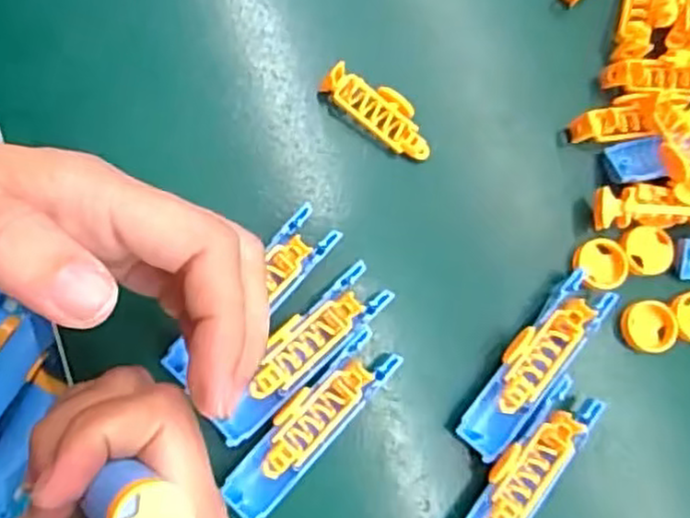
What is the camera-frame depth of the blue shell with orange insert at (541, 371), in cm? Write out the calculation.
Opposite edges: (609, 291), (481, 458)
Actual size across the line of sight ≈ 7.6 cm
Size in the image = √((609 - 481)² + (458 - 291)²) = 210 px
Focal length ≈ 730 px
Distance from the camera = focal length × actual size / size in the image = 730 × 7.6 / 210 = 26.4 cm
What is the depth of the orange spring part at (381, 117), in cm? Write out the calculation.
Opposite edges: (327, 72), (430, 154)
Actual size across the line of sight ≈ 5.0 cm
Size in the image = √((430 - 327)² + (154 - 72)²) = 132 px
Distance from the camera = focal length × actual size / size in the image = 730 × 5.0 / 132 = 27.7 cm
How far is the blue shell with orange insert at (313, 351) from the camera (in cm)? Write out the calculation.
Opposite edges: (228, 446), (389, 290)
Actual size across the line of sight ≈ 7.9 cm
Size in the image = √((389 - 228)² + (446 - 290)²) = 224 px
Distance from the camera = focal length × actual size / size in the image = 730 × 7.9 / 224 = 25.7 cm
